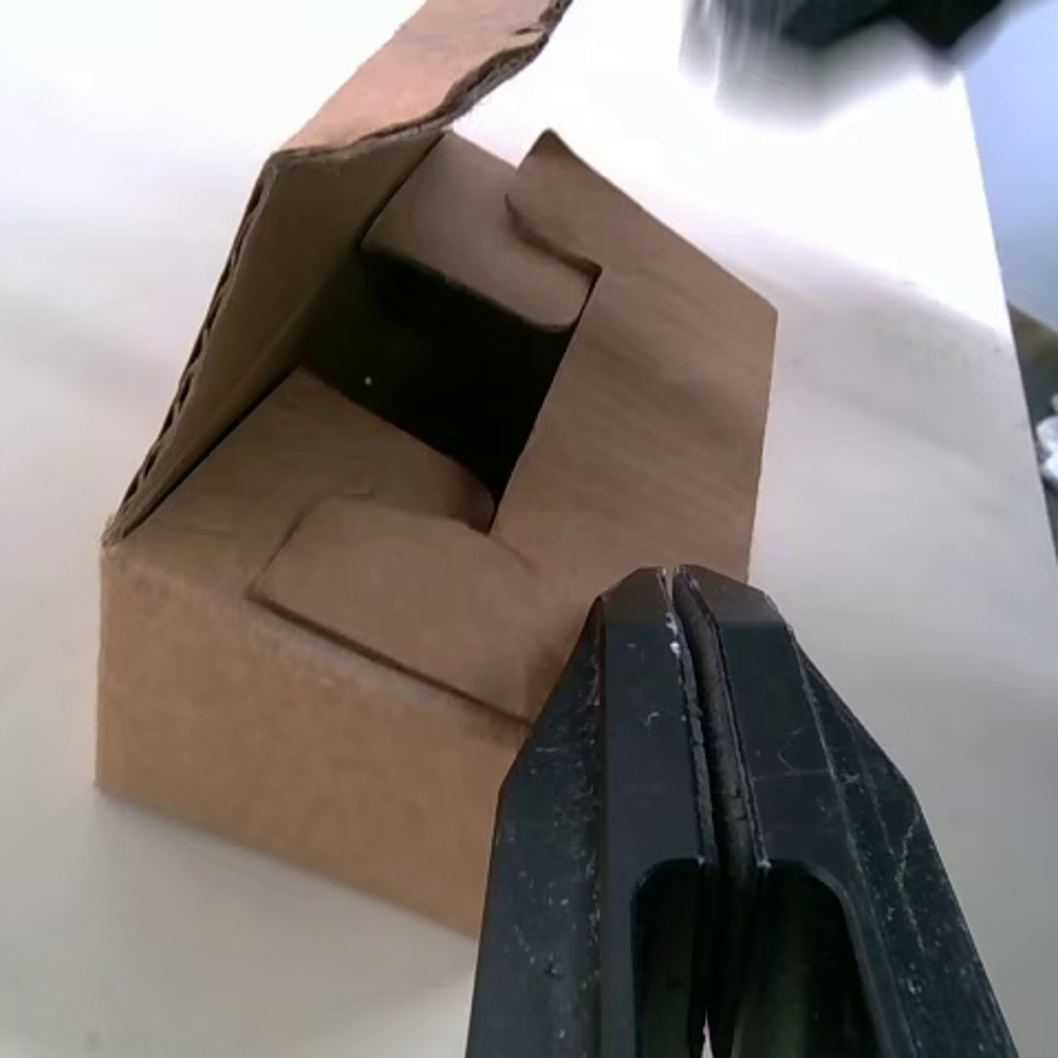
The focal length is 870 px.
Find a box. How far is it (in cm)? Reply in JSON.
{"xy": [417, 560], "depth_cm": 10.1}
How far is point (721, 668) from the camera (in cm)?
7.0
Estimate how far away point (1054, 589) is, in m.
0.273
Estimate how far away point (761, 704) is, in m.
0.066
